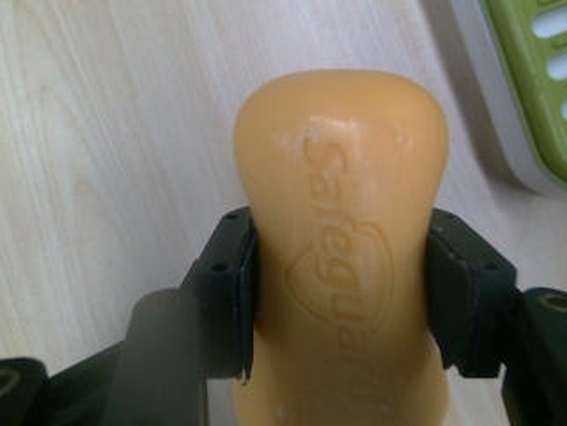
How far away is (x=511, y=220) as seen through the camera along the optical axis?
151 millimetres

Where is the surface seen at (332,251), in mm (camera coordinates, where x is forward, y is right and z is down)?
(73, 9, 7)

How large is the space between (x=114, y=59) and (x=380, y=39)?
0.113 metres

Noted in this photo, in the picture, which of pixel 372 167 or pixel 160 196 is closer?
pixel 372 167

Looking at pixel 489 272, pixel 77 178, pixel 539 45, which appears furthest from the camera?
pixel 77 178

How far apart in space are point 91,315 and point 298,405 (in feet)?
0.406

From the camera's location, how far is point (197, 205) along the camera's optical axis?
16.4 centimetres

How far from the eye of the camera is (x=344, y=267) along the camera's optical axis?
0.073 meters

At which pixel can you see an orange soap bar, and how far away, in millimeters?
(339, 233), 72 millimeters

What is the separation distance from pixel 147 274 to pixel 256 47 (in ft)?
0.347

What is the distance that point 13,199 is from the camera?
0.171 meters

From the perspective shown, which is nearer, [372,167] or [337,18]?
[372,167]

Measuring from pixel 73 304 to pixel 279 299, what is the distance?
0.423ft

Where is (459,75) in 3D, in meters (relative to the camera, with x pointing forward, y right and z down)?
(0.153, 0.072, -0.056)

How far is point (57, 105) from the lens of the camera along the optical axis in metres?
0.169

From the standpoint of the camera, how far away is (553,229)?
0.149 metres

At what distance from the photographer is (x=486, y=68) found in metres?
0.128

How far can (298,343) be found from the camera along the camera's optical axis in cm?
7.8
